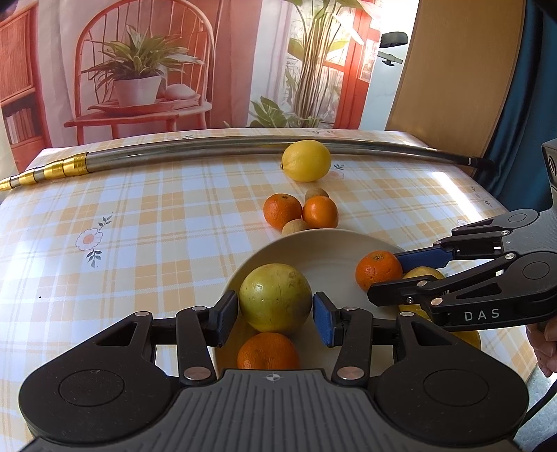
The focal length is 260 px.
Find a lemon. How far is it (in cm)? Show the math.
Pixel: (306, 160)
Opposite edges: (281, 160), (331, 160)
Apparent size = 331 − 281 = 50 px
Physical size ≈ 6.1 cm
Depth = focal length × physical size / apparent size = 260 × 6.1 / 50 = 31.7 cm
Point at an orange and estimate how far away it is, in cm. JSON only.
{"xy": [265, 350], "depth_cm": 13.1}
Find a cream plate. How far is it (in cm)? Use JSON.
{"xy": [327, 256], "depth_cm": 22.2}
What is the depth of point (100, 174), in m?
0.293
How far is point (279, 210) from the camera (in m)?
0.239
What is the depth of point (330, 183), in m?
0.336
